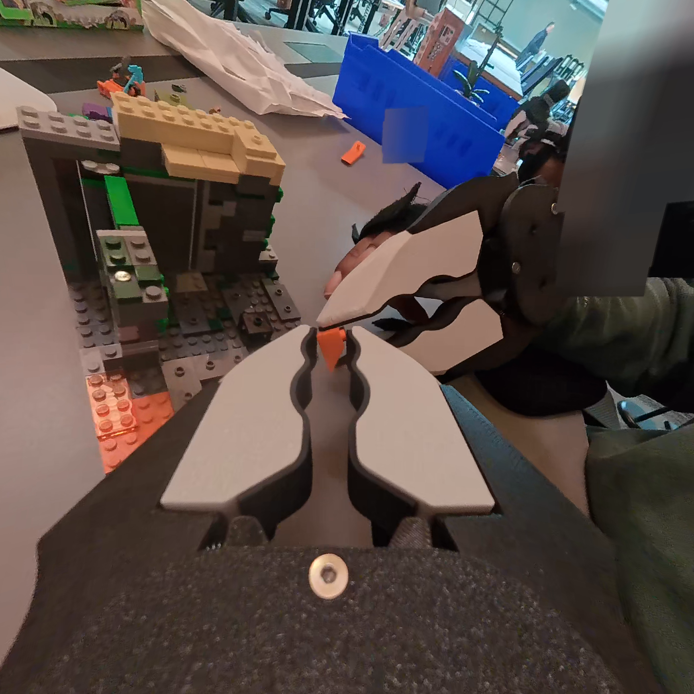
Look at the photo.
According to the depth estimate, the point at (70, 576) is 1.9 in from the camera.
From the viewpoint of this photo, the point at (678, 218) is 5.2 in away.
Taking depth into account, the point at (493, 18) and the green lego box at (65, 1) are 257.6 in apart.
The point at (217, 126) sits 6.1 in from the camera.
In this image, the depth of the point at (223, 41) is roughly 16.3 in.
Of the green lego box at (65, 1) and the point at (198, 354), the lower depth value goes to the point at (198, 354).
